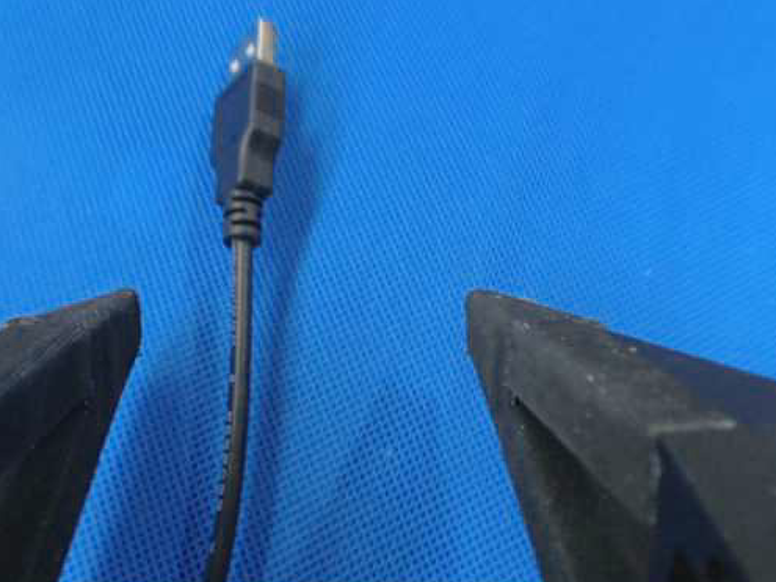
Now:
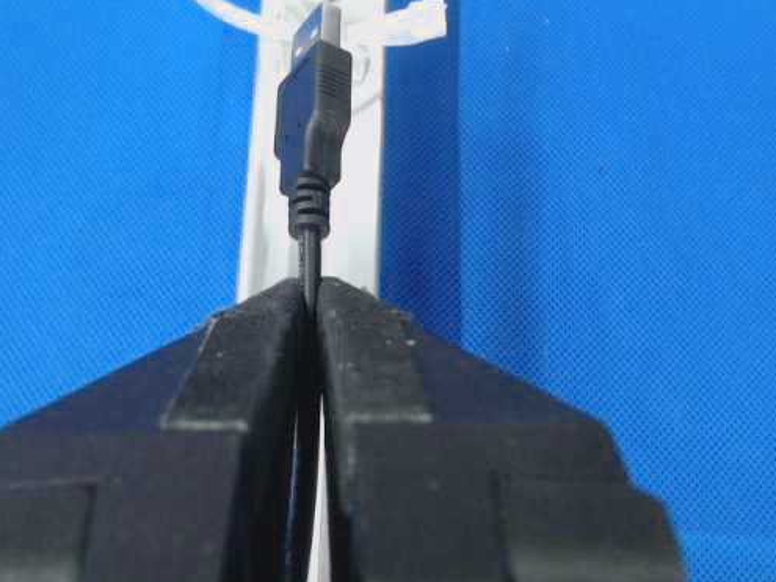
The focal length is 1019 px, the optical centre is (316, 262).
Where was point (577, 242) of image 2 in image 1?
out of view
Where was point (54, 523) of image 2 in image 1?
on the gripper
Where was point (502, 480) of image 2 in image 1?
on the gripper
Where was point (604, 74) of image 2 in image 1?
out of view
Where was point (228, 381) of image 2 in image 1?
on the gripper
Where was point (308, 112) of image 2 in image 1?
moved
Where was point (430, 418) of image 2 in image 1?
on the gripper
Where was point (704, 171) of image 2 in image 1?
out of view
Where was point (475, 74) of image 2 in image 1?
out of view
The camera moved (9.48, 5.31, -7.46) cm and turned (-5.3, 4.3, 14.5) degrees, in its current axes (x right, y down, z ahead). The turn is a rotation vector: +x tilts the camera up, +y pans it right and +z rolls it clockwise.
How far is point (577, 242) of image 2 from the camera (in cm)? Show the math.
Match in image 1: out of view, so can't triangulate
Estimated depth ≈ 24.8 cm
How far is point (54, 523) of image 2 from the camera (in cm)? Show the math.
Match in image 1: it moves with the camera, so can't triangulate
Estimated depth ≈ 8.0 cm
